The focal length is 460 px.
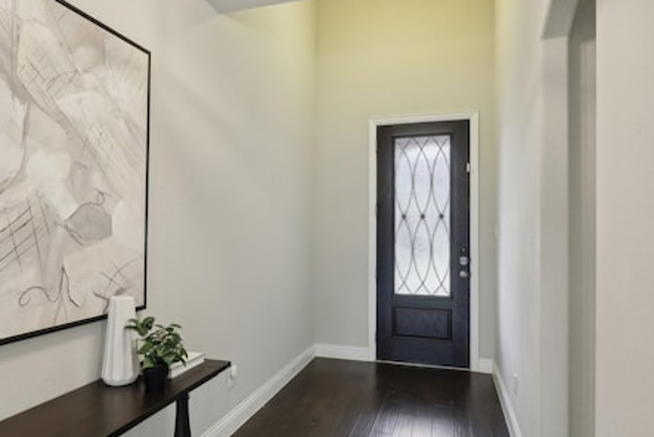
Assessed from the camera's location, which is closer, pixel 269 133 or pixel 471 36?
pixel 269 133

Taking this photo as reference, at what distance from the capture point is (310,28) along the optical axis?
14.7 ft

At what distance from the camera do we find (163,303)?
7.22ft

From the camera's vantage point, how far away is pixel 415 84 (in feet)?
14.3

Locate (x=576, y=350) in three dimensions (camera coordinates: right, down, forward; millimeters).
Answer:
(1105, 588, 2083)

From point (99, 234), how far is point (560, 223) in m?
1.93

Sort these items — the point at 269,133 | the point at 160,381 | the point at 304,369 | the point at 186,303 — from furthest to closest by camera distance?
the point at 304,369, the point at 269,133, the point at 186,303, the point at 160,381

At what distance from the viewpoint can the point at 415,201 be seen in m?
4.35

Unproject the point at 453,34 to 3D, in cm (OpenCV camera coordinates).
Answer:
(115, -168, 429)

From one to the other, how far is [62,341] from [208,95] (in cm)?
157

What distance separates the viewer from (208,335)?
259 cm

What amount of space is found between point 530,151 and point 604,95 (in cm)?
113

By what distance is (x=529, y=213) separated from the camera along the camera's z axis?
2383mm

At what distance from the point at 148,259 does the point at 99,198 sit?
1.38ft

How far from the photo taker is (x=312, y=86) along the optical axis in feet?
14.9

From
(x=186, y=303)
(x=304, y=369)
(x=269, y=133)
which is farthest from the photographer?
(x=304, y=369)

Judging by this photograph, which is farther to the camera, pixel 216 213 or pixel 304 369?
pixel 304 369

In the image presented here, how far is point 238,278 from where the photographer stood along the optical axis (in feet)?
9.74

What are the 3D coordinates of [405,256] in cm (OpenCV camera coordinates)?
(73, 36, 438)

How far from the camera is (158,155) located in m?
2.18

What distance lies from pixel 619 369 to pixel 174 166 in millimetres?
2003

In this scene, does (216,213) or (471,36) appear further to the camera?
(471,36)

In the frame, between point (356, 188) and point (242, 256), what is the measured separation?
1.78 m
